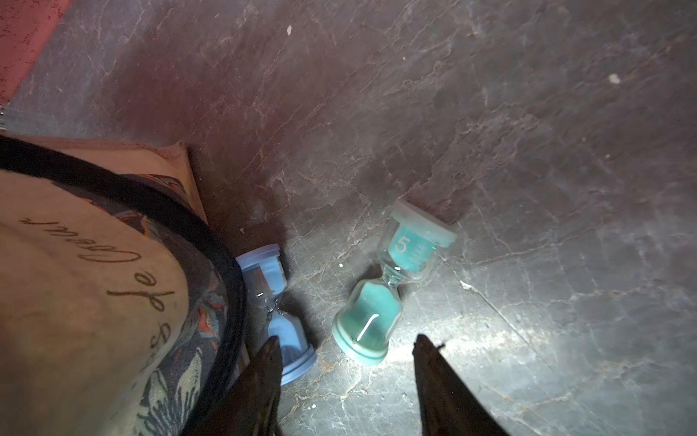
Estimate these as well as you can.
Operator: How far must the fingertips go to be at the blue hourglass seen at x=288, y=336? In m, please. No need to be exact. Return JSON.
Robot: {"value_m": 0.13}
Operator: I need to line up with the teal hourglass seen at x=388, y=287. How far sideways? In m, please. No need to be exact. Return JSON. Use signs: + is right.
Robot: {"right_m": 0.03}
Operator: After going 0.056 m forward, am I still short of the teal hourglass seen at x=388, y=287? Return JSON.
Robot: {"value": true}
